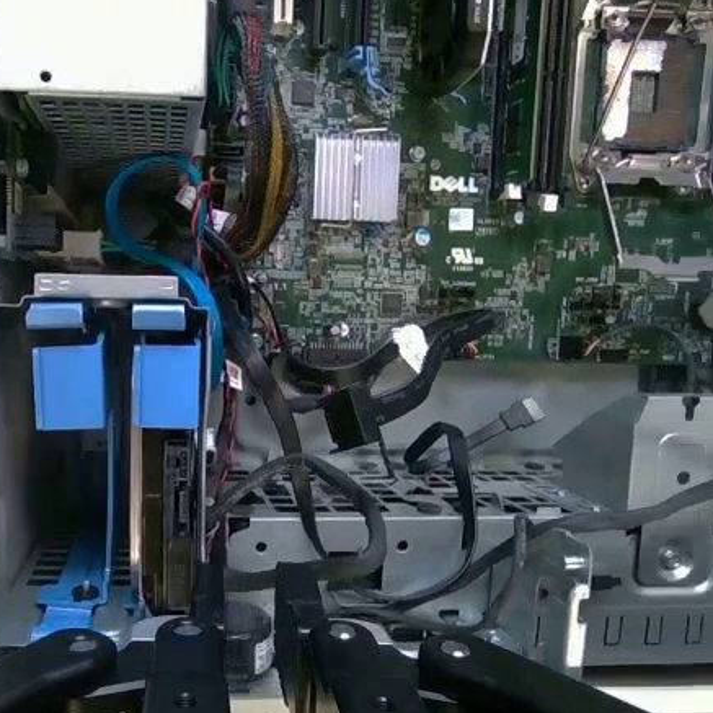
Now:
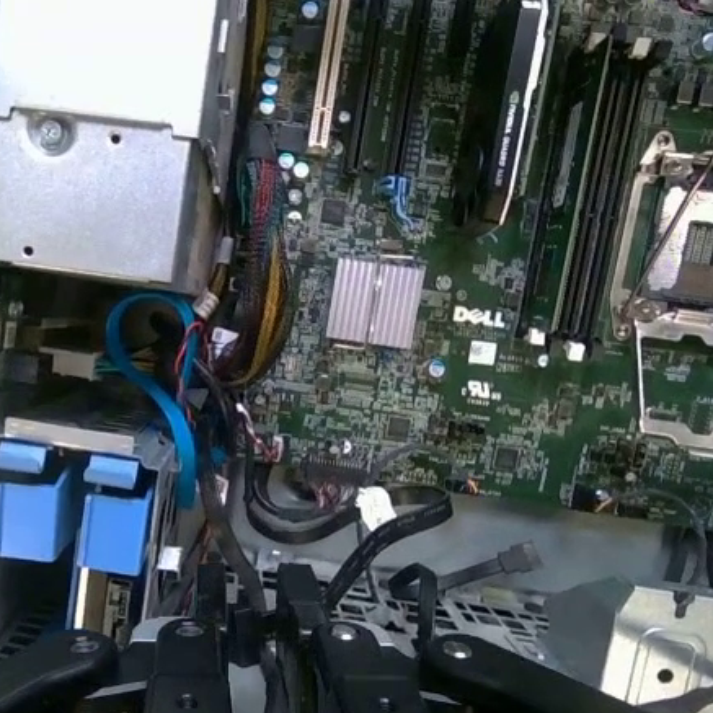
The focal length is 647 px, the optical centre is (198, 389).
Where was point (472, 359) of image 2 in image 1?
[452, 227]
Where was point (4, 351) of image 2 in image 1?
[15, 214]
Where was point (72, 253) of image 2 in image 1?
[94, 76]
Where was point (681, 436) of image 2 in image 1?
[656, 267]
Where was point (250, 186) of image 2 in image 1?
[239, 43]
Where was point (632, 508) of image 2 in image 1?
[613, 351]
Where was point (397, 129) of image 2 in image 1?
[357, 2]
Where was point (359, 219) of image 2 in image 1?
[329, 98]
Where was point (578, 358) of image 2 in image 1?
[553, 208]
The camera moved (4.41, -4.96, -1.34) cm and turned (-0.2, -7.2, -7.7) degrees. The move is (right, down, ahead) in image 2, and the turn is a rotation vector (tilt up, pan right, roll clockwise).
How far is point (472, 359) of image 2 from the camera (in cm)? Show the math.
In image 1: (452, 227)
Lens distortion: small
Corrected for the turn = (452, 227) rotated by (0.2, 7.2, 7.7) degrees = (573, 258)
Parallax in x = 573 − 472 = 101 px
Pixels from centre = 573 − 198 = 375 px
Depth = (focal length × move right − pixels from centre × move ahead) ÷ parallax = (647 × 4.41 − 375 × (-1.34)) ÷ 101 = (2853.27 − (-502.5)) ÷ 101 = 3355.77 ÷ 101 = 33.2 cm
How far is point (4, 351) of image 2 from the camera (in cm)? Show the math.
In image 1: (15, 214)
Lens distortion: small
Corrected for the turn = (15, 214) rotated by (0.2, 7.2, 7.7) degrees = (124, 199)
Parallax in y = 199 − 351 = -152 px
Pixels from centre = 199 − 389 = -190 px
Depth = (focal length × move down − pixels from centre × move ahead) ÷ parallax = (647 × (-4.96) − (-190) × (-1.34)) ÷ (-152) = (-3209.12 − 254.6) ÷ (-152) = -3463.72 ÷ (-152) = 22.8 cm
